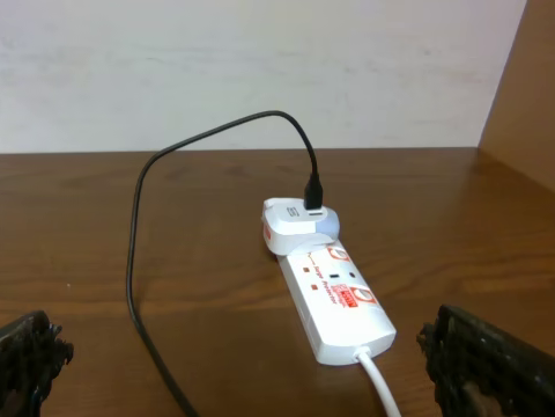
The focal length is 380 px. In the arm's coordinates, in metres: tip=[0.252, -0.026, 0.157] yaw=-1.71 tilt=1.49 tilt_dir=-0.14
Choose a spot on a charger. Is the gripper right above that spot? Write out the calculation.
Charger: pixel (133, 232)
Where the gripper would land: below the image
Offset right in the image ≈ -0.108 m
Offset up in the image ≈ 0.275 m
Image right, in the arm's axes = (cos(yaw), sin(yaw)) = (cos(-1.71), sin(-1.71)) = (-0.139, -0.990)
Image up, in the arm's axes = (-sin(yaw), cos(yaw)) = (0.990, -0.139)
Move = offset right × image right + offset up × image up = -0.108 × (-0.139, -0.990) + 0.275 × (0.990, -0.139) = (0.287, 0.069) m
New position = tip + move = (0.252, -0.026) + (0.287, 0.069) = (0.539, 0.043) m
Length of the move = √(0.287² + 0.069²) = 0.295 m
Lined up (within 0.02 m)? 0.295 ≥ 0.02, so no
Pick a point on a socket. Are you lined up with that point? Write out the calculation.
Socket: pixel (338, 289)
Where the gripper would land: below the image
Offset right in the image ≈ 0.089 m
Offset up in the image ≈ 0.179 m
Image right, in the arm's axes = (cos(yaw), sin(yaw)) = (cos(-1.71), sin(-1.71)) = (-0.139, -0.990)
Image up, in the arm's axes = (-sin(yaw), cos(yaw)) = (0.990, -0.139)
Move = offset right × image right + offset up × image up = 0.089 × (-0.139, -0.990) + 0.179 × (0.990, -0.139) = (0.165, -0.113) m
New position = tip + move = (0.252, -0.026) + (0.165, -0.113) = (0.417, -0.139) m
Length of the move = √(0.165² + (-0.113)²) = 0.200 m
Lined up (within 0.02 m)? 0.200 ≥ 0.02, so no
